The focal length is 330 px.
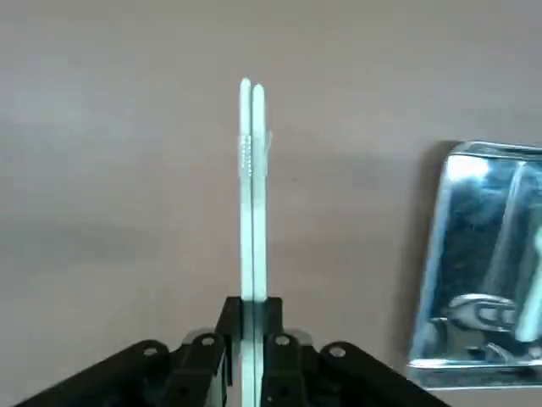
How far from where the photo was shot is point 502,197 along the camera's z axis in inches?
13.18

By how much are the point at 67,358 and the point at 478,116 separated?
46.2cm

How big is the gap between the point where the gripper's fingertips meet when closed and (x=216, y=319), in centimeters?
18.5

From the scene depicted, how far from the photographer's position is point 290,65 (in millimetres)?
288

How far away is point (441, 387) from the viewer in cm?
36.0

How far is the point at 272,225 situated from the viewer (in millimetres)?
314

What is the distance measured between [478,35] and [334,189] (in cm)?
19.8

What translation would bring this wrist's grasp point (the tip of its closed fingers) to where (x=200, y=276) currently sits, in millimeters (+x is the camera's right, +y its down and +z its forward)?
(-61, 15, 158)

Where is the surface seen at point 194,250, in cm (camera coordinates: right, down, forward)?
(-7.3, 4.0, 30.8)

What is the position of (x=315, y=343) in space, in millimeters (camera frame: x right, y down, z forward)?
(45, 142, 344)

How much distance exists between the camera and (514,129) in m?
0.328

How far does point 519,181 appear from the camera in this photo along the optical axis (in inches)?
13.10

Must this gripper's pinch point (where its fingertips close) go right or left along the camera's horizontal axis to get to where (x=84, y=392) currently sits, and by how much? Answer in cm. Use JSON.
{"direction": "left", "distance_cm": 4.1}

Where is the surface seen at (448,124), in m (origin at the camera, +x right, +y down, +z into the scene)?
(0.171, -0.082, 0.318)

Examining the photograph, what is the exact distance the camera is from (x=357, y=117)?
1.001ft

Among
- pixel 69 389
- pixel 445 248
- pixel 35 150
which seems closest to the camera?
pixel 69 389

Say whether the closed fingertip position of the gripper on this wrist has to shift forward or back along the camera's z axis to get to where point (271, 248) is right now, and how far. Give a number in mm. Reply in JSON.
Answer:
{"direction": "forward", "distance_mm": 162}

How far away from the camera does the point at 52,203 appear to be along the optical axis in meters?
0.283

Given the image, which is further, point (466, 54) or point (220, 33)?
point (466, 54)

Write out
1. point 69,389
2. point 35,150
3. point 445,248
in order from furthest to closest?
point 445,248 → point 35,150 → point 69,389

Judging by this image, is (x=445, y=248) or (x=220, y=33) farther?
(x=445, y=248)

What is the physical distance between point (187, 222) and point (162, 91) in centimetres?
11.6

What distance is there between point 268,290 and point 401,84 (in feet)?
0.766

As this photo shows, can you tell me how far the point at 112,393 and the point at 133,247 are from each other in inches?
8.98

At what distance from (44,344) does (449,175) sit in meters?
0.422

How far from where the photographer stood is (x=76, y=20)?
260 mm

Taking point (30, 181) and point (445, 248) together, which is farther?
point (445, 248)
